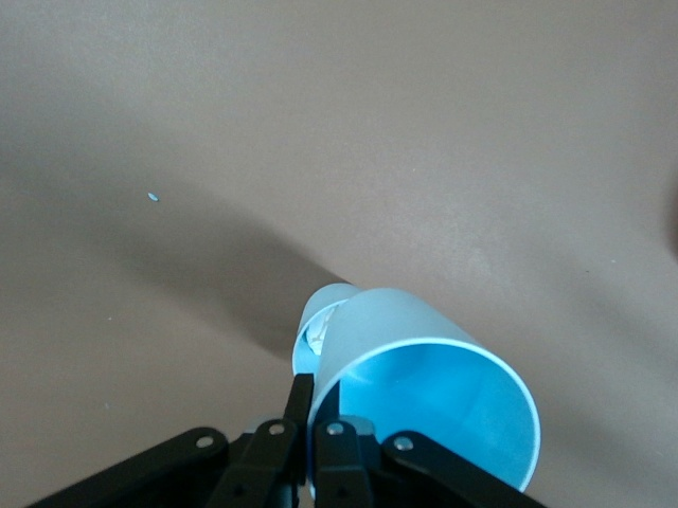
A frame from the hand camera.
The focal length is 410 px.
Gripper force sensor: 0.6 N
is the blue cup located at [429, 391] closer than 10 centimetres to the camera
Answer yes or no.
no

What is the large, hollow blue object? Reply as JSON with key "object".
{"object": "cup"}

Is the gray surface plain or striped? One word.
Plain

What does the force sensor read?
The gripper force sensor reads 0.6 N.

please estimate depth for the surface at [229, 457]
11.1 centimetres

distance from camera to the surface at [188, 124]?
28.4 centimetres

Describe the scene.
Two light blue cups are beside the black gripper fingers at the bottom of the view, the larger one in front of the other. Behind them is a mostly bare, gray-brown surface with soft shadows and a tiny blue speck.

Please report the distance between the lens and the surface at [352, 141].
30.1 centimetres

